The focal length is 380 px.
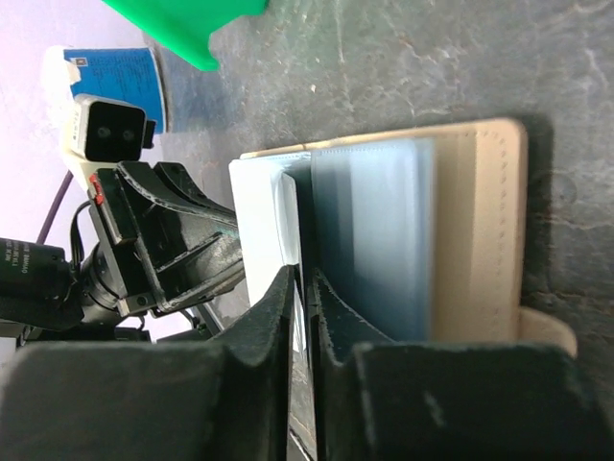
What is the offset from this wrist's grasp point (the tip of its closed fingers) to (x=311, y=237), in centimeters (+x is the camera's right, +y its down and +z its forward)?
(0.5, -1.5, 0.3)

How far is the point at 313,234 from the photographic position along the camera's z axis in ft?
0.500

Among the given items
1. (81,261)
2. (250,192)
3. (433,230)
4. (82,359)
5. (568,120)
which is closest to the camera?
(82,359)

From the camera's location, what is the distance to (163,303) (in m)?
0.223

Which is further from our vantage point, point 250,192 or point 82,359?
point 250,192

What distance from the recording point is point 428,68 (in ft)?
0.325

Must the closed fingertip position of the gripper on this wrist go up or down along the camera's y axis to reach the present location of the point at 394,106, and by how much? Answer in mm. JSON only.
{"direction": "up", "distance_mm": 56}

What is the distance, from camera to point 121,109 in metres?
0.259

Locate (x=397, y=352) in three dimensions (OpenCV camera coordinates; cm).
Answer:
(0.9, 1.1, 3.5)

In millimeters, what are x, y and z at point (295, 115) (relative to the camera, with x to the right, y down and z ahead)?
(-4, -53, 171)

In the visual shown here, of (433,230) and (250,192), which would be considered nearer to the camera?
(433,230)

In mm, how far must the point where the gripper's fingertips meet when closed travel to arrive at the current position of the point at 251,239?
46

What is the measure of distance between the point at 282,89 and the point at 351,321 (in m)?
0.126

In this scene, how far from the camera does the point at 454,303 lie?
100 millimetres

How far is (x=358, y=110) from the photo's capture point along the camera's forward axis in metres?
0.130

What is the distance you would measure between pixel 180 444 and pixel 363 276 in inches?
3.94

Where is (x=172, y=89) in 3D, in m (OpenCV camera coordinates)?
(-0.153, -0.163, 0.429)

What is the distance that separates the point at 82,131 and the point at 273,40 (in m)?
0.151

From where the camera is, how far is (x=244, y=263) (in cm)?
19.8

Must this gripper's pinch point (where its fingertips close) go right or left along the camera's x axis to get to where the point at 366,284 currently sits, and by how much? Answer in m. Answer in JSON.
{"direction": "right", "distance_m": 0.023}

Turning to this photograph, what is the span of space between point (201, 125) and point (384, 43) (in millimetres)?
254

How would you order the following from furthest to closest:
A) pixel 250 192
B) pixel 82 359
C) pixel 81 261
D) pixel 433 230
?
pixel 81 261 > pixel 250 192 > pixel 433 230 > pixel 82 359

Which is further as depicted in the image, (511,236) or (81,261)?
(81,261)

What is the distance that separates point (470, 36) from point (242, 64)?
0.531 feet

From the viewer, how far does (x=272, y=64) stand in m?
0.183

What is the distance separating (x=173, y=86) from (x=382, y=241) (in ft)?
1.268

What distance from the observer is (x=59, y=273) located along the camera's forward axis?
0.267 metres
